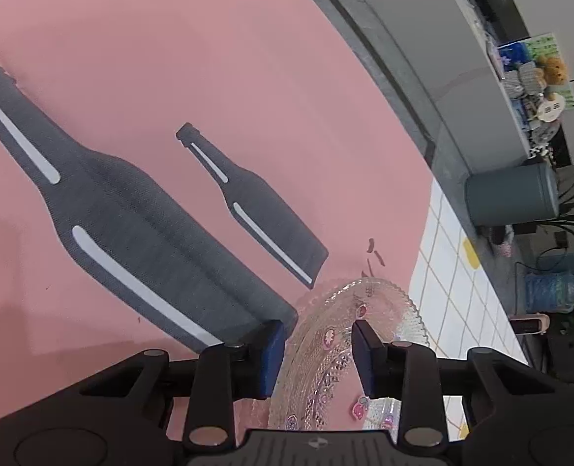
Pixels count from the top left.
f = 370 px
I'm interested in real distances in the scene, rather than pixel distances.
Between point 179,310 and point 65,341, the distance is 48 mm.
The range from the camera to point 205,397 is 75 mm.
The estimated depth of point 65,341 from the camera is 107 mm.
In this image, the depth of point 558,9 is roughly 916 mm.
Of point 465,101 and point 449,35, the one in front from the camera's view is point 449,35.
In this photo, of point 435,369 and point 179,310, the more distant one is point 179,310.
